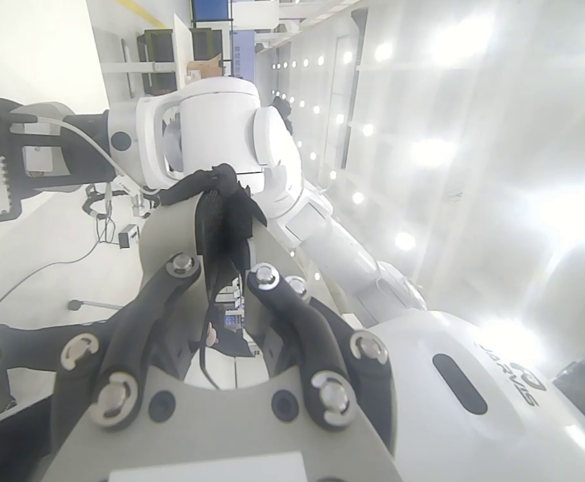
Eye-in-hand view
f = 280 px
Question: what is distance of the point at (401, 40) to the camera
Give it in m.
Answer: 4.80 m.

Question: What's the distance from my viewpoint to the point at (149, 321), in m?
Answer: 0.07 m.

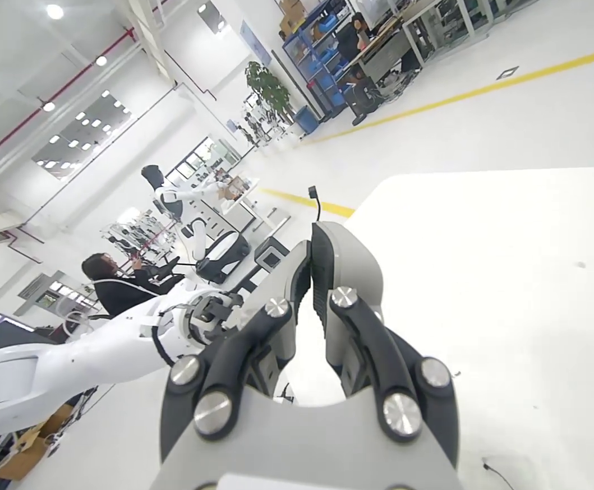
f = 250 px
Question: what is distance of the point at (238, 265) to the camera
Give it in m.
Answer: 2.99 m.

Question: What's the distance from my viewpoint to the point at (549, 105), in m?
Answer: 1.38 m.

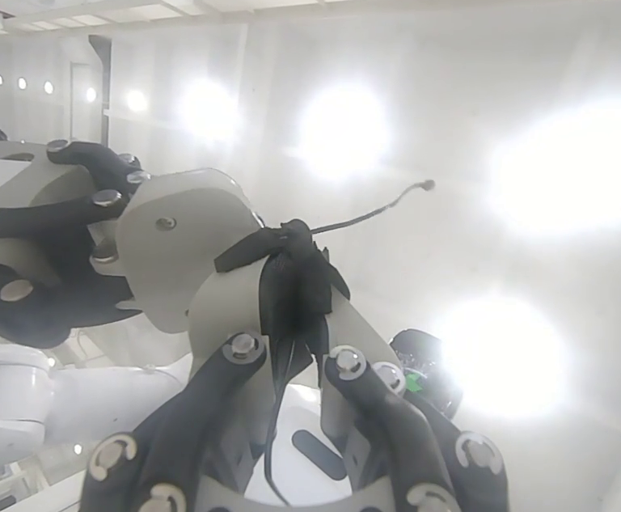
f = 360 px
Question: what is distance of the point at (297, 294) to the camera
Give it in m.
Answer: 0.11 m.

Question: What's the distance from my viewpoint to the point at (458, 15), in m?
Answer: 3.77 m.

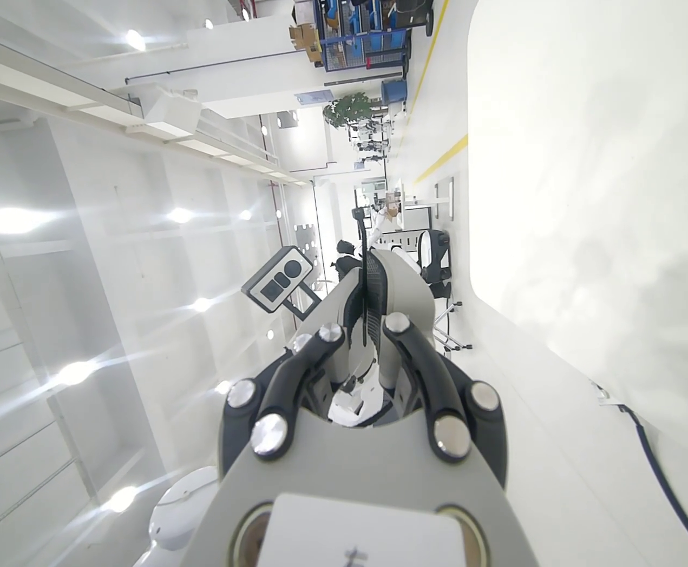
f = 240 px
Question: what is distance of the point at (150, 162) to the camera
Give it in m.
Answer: 4.44 m.

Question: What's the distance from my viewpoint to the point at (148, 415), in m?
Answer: 4.25 m.

